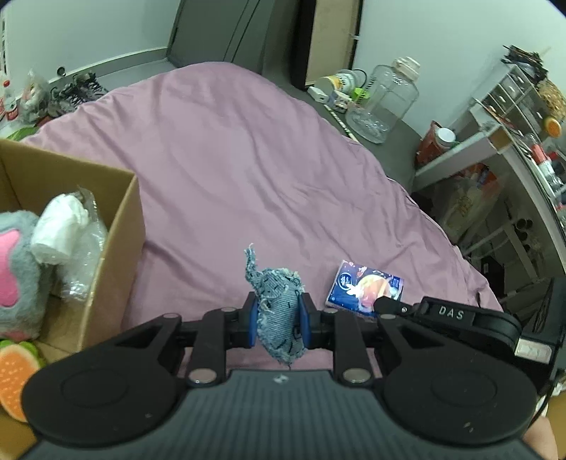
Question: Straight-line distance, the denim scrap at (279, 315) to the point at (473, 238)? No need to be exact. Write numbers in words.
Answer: Eighty-eight centimetres

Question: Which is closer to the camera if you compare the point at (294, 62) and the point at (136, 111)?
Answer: The point at (136, 111)

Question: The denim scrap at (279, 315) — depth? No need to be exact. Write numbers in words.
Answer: Thirteen centimetres

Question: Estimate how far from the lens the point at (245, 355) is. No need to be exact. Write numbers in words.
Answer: Twenty-one centimetres

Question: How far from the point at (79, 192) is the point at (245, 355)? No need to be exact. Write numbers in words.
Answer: Eighteen centimetres

